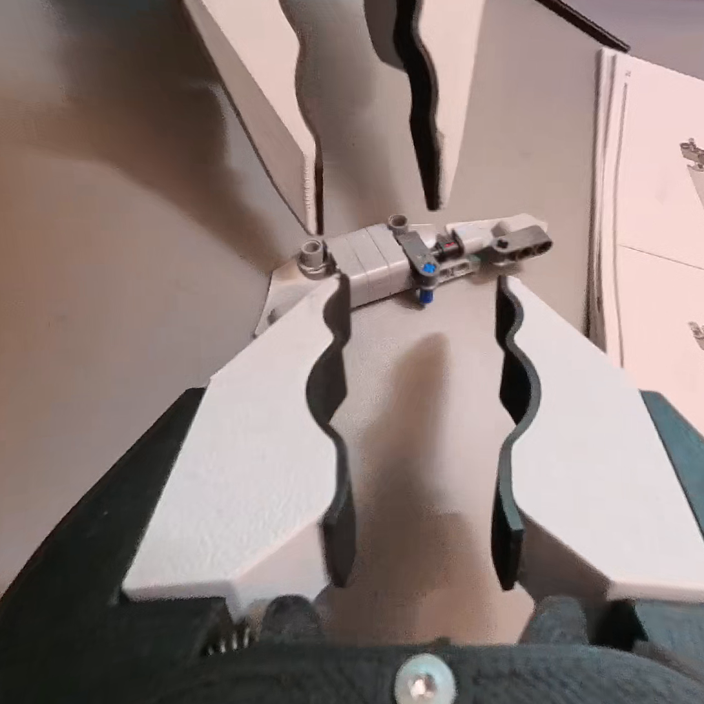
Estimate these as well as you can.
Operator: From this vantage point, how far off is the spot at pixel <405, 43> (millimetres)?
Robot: about 140 mm
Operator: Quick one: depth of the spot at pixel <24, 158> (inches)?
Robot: about 7.3 in
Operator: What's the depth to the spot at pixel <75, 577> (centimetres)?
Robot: about 7.0 cm
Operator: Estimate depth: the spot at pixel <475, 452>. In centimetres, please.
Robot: about 17.3 cm
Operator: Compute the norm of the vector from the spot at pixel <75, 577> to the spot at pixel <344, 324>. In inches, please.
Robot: about 3.0 in
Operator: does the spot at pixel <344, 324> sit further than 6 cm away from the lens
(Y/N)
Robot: Y
